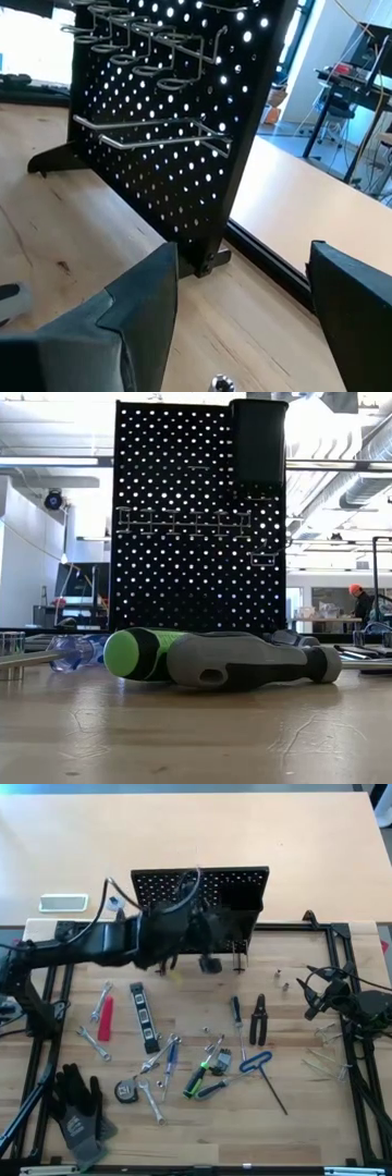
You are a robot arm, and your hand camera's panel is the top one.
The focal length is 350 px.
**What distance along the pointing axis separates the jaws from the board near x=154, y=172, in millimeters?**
273 mm

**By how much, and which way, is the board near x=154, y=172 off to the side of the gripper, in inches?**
left 2.9 in

